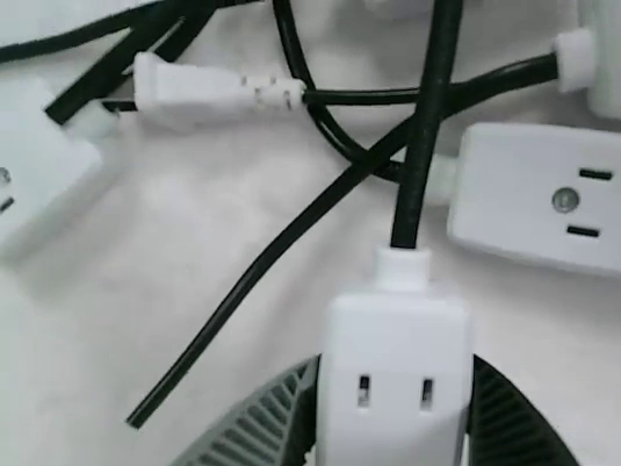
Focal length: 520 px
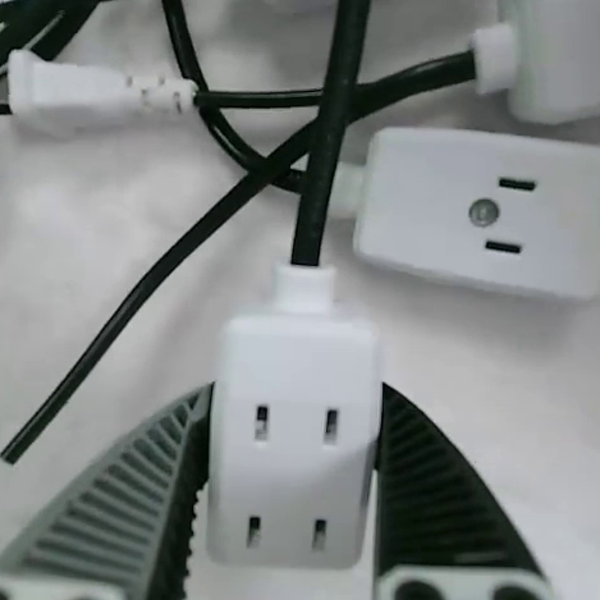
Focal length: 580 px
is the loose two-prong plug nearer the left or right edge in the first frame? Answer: Left
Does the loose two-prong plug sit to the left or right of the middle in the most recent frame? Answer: Left
